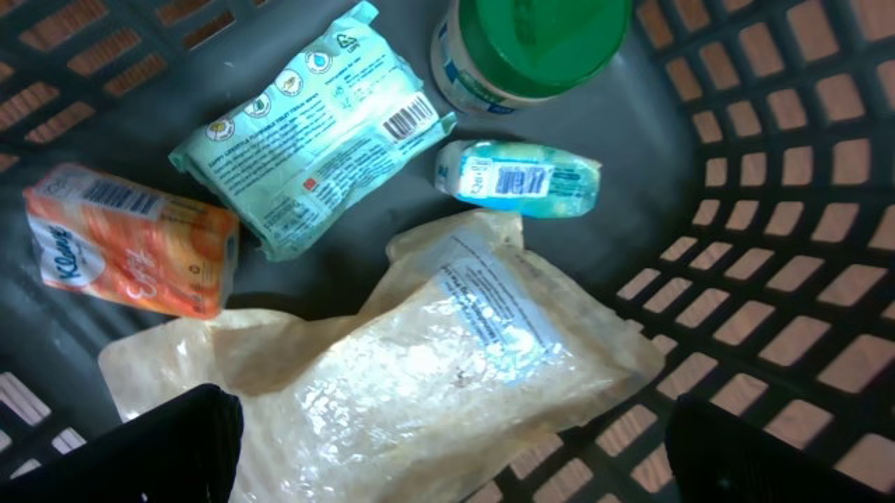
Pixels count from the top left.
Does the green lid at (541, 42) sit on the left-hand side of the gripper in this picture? No
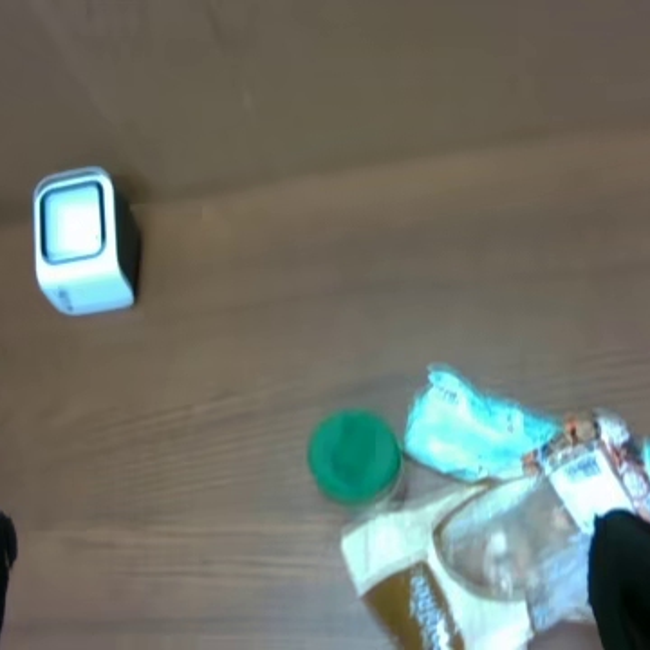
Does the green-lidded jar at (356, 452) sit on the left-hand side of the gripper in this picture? No
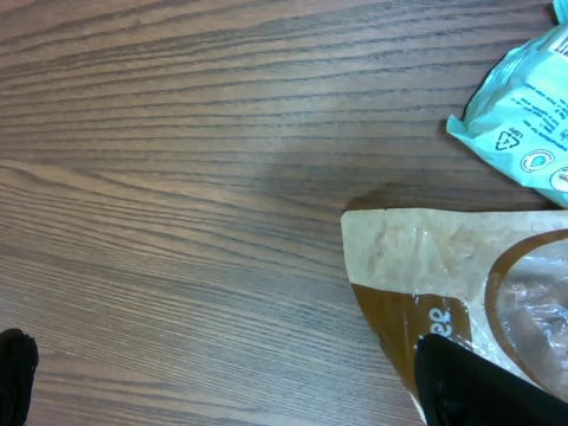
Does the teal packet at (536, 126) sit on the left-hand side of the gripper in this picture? No
